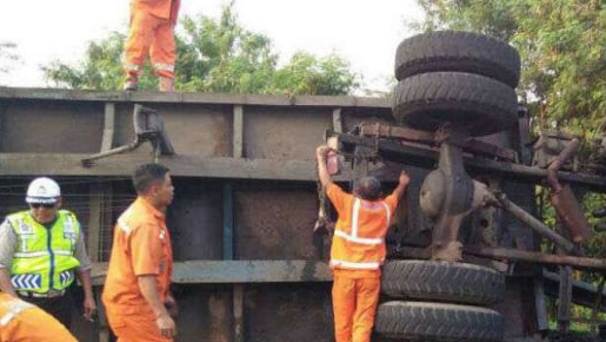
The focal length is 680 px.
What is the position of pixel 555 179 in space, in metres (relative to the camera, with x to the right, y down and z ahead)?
(1.80, 0.06, 4.75)

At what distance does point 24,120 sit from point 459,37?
2.99 m

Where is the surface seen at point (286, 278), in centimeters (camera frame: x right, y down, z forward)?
(-11, 72, 455)

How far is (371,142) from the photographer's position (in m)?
4.37

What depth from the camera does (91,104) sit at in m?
4.82

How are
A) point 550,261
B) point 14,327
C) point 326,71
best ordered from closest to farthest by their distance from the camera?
1. point 14,327
2. point 550,261
3. point 326,71

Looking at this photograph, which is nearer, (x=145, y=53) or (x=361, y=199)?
(x=361, y=199)

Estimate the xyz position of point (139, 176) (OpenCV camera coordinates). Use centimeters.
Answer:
(-83, 3, 349)

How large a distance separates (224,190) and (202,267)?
1.94ft

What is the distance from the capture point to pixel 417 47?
4.15 m

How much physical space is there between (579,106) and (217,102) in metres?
5.84

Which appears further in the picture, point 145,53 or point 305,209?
point 145,53

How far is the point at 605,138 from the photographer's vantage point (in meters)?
4.82

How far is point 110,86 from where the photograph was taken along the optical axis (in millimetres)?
18348

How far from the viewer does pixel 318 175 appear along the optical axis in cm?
451

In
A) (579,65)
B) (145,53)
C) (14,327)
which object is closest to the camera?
(14,327)

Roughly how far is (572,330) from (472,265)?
3.46 metres

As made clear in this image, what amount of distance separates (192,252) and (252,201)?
1.79ft

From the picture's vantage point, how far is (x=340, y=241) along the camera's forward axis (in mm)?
4388

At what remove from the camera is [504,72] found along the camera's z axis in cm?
414

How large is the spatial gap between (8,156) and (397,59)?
8.36 ft

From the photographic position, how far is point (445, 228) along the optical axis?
13.8 ft
